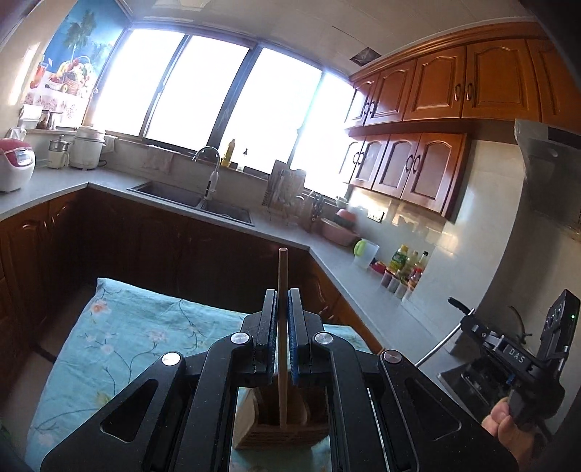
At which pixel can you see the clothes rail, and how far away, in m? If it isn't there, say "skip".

skip

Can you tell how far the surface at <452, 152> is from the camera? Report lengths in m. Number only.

0.719

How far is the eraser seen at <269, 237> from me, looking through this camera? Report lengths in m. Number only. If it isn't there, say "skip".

skip

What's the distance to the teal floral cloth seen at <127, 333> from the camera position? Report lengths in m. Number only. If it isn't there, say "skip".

0.357

